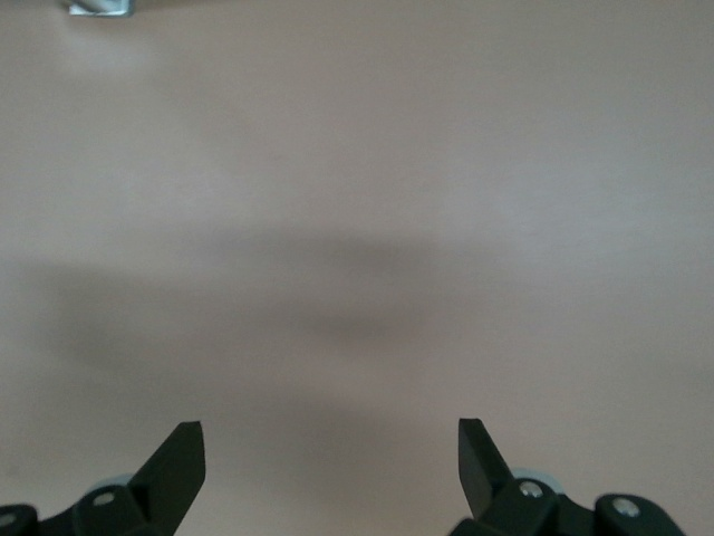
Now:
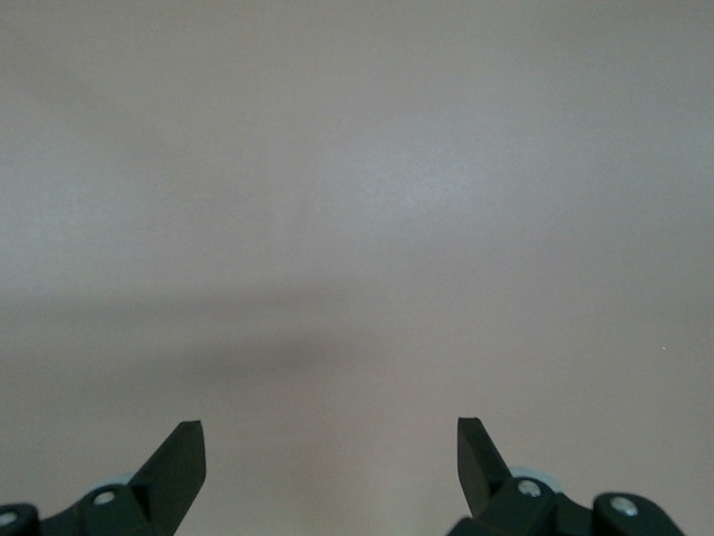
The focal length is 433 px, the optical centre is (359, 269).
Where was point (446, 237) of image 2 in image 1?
[669, 398]
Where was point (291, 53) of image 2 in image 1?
[493, 106]
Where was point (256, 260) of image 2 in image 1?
[389, 365]
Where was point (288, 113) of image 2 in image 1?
[471, 186]
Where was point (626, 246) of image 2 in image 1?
out of view
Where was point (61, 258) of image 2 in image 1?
[171, 309]
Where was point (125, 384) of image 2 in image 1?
[211, 465]
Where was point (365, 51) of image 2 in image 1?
[602, 117]
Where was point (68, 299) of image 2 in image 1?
[170, 355]
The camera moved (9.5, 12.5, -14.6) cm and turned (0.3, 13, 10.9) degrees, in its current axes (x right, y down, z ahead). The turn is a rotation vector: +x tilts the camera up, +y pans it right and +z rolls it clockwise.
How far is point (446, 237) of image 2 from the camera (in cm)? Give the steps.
In image 1: (669, 398)
Lens distortion: small
Without the rotation = (669, 398) rotated by (-0.3, -13, -10.9) degrees = (556, 339)
Shift in x = 556 - 446 = 110 px
Pixels from centre = 556 - 359 = 197 px
Depth = (focal length * move right - pixels from centre * move ahead) / shift = (433 * 9.5 - 197 * (-14.6)) / 110 = (4113.5 - (-2876.2)) / 110 = 6989.7 / 110 = 63.5 cm
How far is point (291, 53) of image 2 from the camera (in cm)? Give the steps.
In image 1: (493, 106)
Lens distortion: small
Without the rotation = (493, 106) rotated by (-0.3, -13, -10.9) degrees = (360, 102)
Shift in x = 360 - 291 = 69 px
Pixels from centre = 360 - 359 = 1 px
Depth = (focal length * move right - pixels from centre * move ahead) / shift = (433 * 9.5 - 1 * (-14.6)) / 69 = (4113.5 - (-14.6)) / 69 = 4128.1 / 69 = 59.8 cm
